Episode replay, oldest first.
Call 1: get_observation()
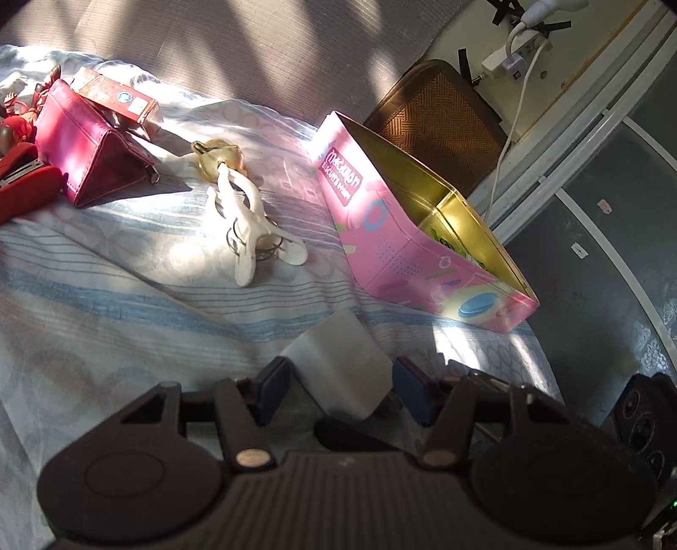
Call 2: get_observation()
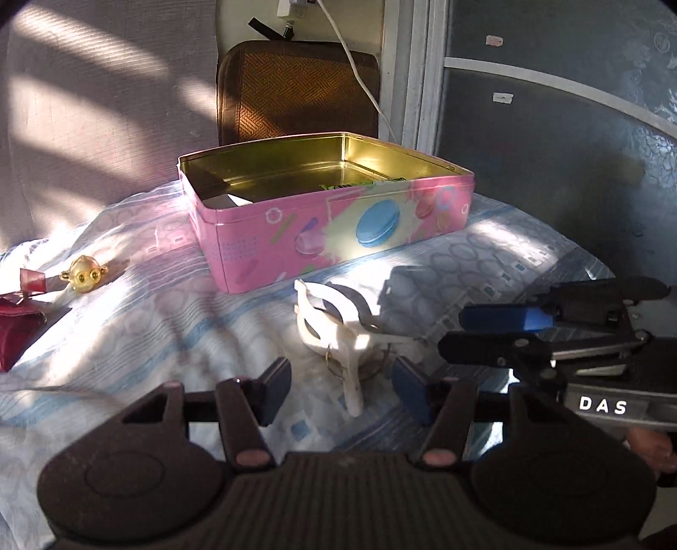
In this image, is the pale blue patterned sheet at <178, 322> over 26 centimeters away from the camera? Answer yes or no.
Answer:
no
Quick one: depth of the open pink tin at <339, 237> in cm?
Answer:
It's roughly 26.4 centimeters from the lens.
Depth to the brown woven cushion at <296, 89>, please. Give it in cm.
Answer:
That's 47.0 centimeters.
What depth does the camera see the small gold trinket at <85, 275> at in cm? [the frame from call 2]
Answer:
Around 21.5 centimeters.
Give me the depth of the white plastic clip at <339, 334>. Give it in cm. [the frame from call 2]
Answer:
Roughly 16.8 centimeters from the viewpoint.
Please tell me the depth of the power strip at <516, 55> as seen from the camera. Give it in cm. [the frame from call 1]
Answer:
Approximately 36.2 centimeters.
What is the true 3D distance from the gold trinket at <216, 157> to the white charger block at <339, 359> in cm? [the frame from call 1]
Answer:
Approximately 18.2 centimeters.
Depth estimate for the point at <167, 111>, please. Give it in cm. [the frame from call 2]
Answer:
About 37.1 centimeters from the camera.
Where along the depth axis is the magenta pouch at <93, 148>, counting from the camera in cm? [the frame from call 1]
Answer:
Maybe 11.9 centimeters.
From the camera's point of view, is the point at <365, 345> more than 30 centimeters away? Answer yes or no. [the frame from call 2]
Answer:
no
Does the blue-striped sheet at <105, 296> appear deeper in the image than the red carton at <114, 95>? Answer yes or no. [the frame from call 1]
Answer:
no
